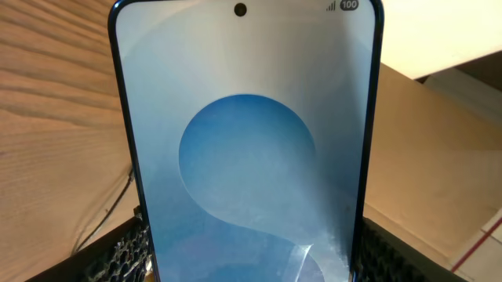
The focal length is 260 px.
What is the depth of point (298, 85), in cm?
7.6
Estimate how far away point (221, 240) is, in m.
0.09
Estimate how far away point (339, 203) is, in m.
0.09
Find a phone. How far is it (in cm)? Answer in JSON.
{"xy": [248, 74], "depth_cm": 7.5}
